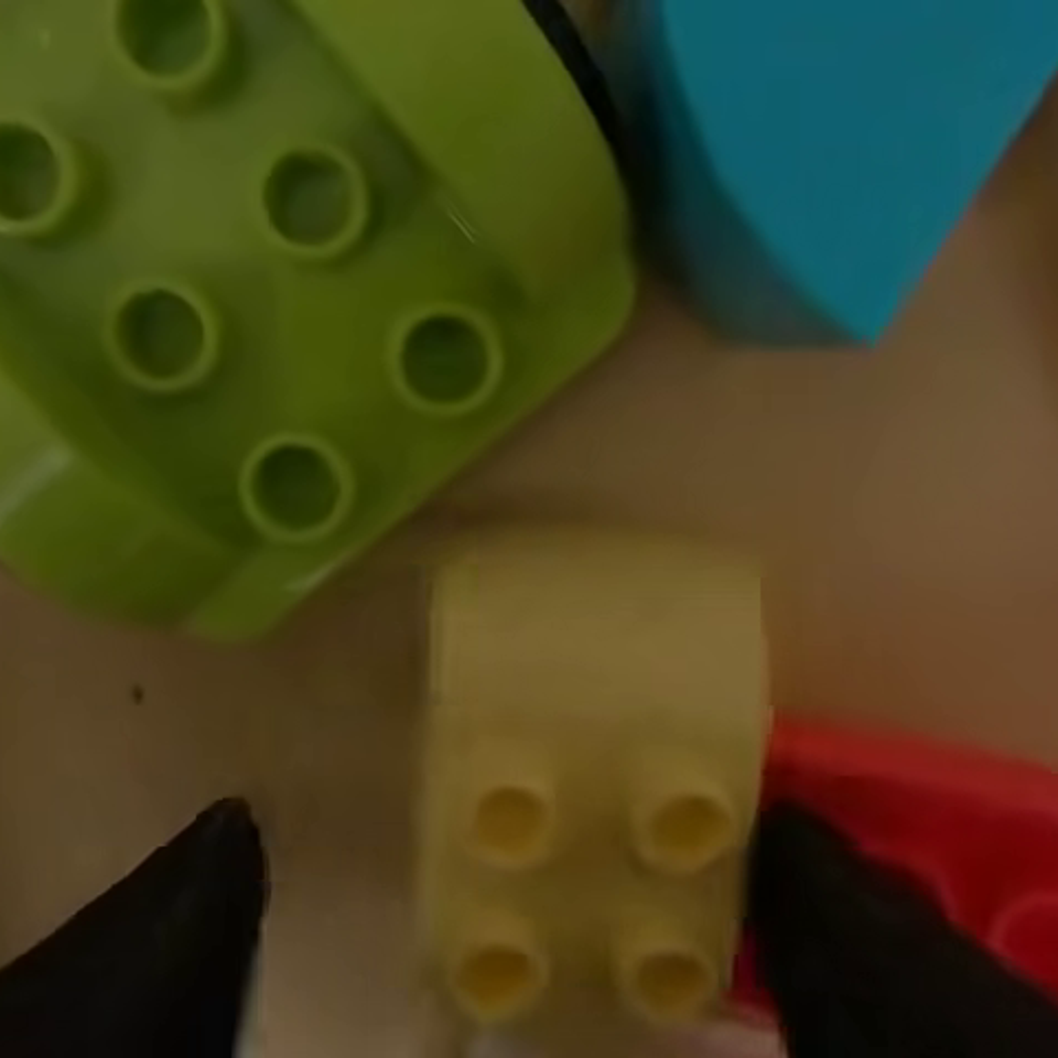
Q: How wide do my fingers need to spread to hold the small yellow two-by-two-stud plastic block at pixel (591,662)?
[A] 45 mm
[B] 32 mm
A: B
Q: The green studded plastic block at pixel (223,285) to the small yellow two-by-two-stud plastic block at pixel (591,662), how far?
[A] 46 mm
[B] 193 mm
[C] 22 mm
[D] 94 mm
A: A
Q: I'm curious how long the small yellow two-by-two-stud plastic block at pixel (591,662) is.
[A] 50 mm
[B] 90 mm
A: A
